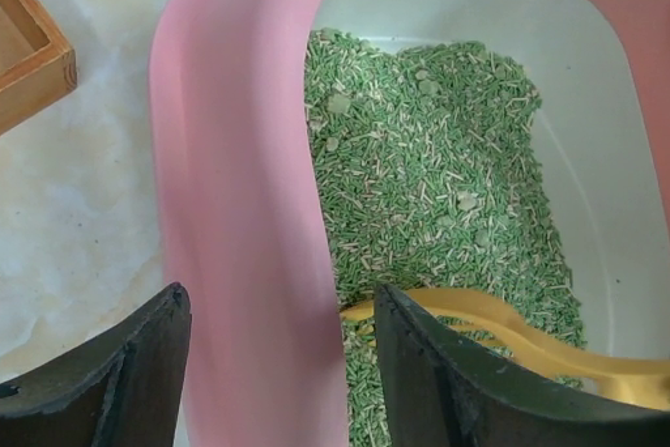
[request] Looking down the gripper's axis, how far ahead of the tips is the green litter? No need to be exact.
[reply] About 112 millimetres.
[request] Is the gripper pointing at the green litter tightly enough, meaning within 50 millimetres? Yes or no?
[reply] No.
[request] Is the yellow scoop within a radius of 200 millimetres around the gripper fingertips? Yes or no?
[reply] Yes.
